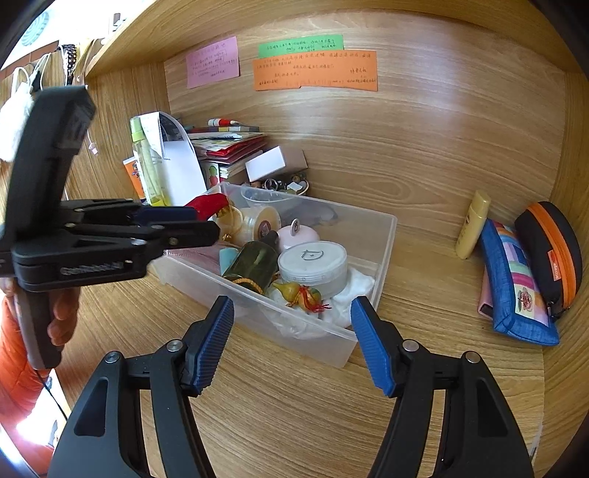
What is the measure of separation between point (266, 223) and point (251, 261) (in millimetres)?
89

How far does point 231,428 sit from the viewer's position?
0.454ft

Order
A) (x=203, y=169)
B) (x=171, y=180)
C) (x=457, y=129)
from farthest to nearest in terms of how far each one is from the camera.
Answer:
1. (x=171, y=180)
2. (x=203, y=169)
3. (x=457, y=129)

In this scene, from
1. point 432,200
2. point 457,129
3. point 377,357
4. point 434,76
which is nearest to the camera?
point 377,357

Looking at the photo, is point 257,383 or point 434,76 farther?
point 434,76

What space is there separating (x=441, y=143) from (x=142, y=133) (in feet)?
1.58

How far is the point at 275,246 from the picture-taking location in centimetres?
25.7

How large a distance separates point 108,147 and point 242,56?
1.055 ft

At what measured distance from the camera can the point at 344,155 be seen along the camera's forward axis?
0.33 metres

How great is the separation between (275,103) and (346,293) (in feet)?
1.05

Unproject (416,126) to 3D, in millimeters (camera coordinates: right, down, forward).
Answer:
(174, -166, 252)

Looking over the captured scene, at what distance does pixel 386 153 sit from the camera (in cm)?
29.9

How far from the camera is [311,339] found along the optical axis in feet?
0.54

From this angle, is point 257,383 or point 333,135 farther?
point 333,135

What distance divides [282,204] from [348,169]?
12.9 cm

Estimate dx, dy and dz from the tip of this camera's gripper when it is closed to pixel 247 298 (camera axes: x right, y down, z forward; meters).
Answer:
(-0.034, 0.003, 0.036)

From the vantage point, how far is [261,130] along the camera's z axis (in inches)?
14.72

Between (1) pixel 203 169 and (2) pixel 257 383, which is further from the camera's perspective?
(1) pixel 203 169

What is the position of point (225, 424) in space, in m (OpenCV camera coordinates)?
(-0.055, 0.150, 0.142)

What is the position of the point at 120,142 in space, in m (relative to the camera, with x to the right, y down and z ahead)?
(-0.364, -0.220, 0.350)

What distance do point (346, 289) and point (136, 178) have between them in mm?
474

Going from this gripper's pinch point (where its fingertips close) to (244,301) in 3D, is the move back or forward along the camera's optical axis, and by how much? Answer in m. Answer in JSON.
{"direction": "forward", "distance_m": 0.045}

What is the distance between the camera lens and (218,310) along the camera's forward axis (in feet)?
0.32

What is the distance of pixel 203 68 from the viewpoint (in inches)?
13.05

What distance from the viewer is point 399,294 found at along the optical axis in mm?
241

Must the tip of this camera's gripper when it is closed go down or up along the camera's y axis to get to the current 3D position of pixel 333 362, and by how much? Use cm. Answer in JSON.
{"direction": "down", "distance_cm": 6.5}

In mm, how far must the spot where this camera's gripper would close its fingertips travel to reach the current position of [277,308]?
28
